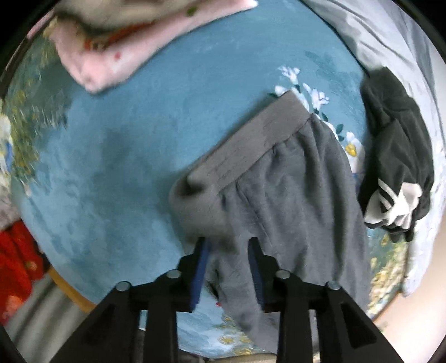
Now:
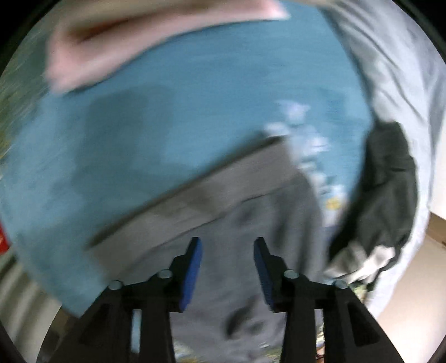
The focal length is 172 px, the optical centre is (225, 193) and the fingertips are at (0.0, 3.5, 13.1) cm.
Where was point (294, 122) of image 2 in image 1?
[294, 83]
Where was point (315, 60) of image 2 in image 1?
[295, 32]
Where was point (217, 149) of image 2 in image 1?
[233, 114]
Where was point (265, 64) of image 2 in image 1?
[255, 42]
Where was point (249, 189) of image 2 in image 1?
[272, 137]
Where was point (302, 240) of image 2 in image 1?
[332, 182]
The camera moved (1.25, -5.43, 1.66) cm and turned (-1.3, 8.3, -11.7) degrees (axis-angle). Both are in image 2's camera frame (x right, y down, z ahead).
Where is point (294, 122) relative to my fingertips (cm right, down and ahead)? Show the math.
Same point in image 1: (294, 83)
Lens distortion: too large to triangulate
Depth by eye ~ 19.2 cm
Right of the camera ~ 8.9 cm
Down from the camera ~ -9.1 cm
Offset = (right, down, depth) - fingertips = (8.9, -9.1, 19.2) - (0.0, 3.5, 13.1) = (8.9, -12.6, 6.1) cm
Between the fingers? no
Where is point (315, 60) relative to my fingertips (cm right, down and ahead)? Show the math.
Same point in image 1: (295, 32)
Lens distortion: too large to triangulate
Depth by eye ~ 16.7 cm
Right of the camera ~ 13.2 cm
Down from the camera ~ -19.4 cm
Offset = (right, down, depth) - fingertips = (13.2, -19.4, 16.7) - (0.0, 3.5, 13.1) = (13.2, -22.9, 3.6) cm
Between the fingers? no
